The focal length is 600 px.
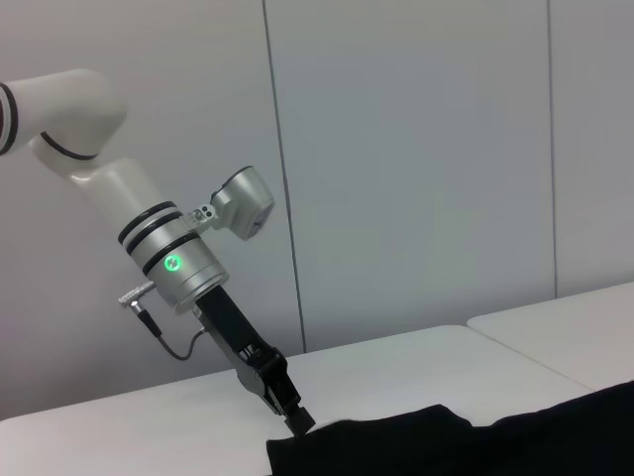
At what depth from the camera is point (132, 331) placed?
788 mm

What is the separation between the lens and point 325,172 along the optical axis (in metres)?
0.81

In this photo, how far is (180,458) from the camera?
0.54m

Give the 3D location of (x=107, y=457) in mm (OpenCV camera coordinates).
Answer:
(-199, 201, 559)

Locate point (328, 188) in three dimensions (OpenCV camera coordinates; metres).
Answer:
(0.007, -0.070, 0.811)

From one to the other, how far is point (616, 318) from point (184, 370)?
0.57 meters

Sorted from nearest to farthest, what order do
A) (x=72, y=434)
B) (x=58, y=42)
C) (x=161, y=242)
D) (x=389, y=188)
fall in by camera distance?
(x=161, y=242)
(x=72, y=434)
(x=58, y=42)
(x=389, y=188)

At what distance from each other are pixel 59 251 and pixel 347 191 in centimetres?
37.4

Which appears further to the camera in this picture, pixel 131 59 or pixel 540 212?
pixel 540 212

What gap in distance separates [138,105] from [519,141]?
0.52 metres

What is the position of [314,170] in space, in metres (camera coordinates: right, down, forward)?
(-0.011, -0.094, 0.802)

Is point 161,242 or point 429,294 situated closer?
point 161,242

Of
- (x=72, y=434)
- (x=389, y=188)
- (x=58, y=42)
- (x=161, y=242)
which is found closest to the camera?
(x=161, y=242)

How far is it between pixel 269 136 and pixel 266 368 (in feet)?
1.24

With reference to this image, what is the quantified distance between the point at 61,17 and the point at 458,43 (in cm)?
49.4

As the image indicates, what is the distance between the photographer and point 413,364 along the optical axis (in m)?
0.70

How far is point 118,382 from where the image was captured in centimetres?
79.4

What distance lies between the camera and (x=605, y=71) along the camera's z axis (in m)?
0.86

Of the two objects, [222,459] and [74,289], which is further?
[74,289]

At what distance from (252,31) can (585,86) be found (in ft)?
1.55

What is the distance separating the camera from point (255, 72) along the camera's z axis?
76.1 cm

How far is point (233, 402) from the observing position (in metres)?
0.65

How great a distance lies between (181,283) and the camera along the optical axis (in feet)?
1.58
